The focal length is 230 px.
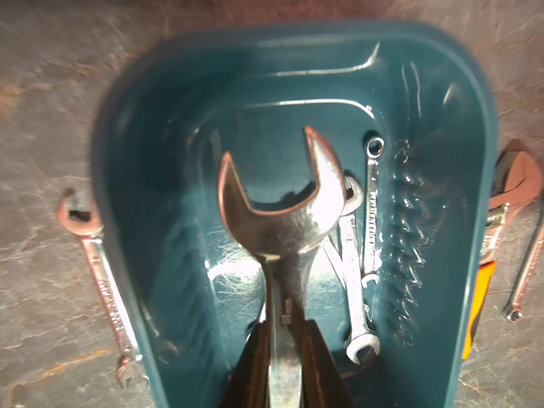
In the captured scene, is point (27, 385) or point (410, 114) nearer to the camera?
point (410, 114)

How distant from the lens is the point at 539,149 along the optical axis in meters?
0.168

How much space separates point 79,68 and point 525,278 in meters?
0.375

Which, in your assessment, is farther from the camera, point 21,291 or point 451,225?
point 21,291

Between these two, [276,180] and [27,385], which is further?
[27,385]

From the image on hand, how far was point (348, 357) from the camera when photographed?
0.197 m

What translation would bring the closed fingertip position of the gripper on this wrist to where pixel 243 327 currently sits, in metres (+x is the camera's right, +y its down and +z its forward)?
(-0.028, 0.041, 0.087)

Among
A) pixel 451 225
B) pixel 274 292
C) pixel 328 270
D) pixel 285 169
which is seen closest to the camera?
pixel 274 292

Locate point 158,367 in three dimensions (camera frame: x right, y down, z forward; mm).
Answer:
(-53, 72, 111)

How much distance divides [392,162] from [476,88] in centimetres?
6.7

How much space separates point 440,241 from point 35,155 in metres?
0.241

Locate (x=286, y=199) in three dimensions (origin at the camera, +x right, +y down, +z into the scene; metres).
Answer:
(0.011, -0.003, 0.159)

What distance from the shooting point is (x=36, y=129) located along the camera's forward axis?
14.0 cm

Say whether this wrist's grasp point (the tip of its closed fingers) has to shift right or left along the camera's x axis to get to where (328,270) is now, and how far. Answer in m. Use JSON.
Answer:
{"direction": "right", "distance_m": 0.039}

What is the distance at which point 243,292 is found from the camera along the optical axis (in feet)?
0.570

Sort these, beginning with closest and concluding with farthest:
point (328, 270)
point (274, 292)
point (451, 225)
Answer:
point (274, 292)
point (451, 225)
point (328, 270)

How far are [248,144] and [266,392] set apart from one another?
0.389 feet

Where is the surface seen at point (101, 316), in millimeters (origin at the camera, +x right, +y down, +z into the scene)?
(-124, 77, 175)

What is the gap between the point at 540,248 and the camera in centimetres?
19.3

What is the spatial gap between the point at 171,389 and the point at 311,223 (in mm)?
114

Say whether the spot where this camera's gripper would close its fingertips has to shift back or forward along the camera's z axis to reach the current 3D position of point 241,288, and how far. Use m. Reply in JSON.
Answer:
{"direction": "forward", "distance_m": 0.077}

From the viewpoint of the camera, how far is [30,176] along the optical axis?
0.481 ft

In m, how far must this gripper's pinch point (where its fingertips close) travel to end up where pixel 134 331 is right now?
0.066

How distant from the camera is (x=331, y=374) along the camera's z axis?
0.065 meters

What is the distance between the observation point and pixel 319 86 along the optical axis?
0.134 m

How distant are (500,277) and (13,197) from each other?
1.234 feet

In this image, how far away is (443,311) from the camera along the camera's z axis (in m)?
0.128
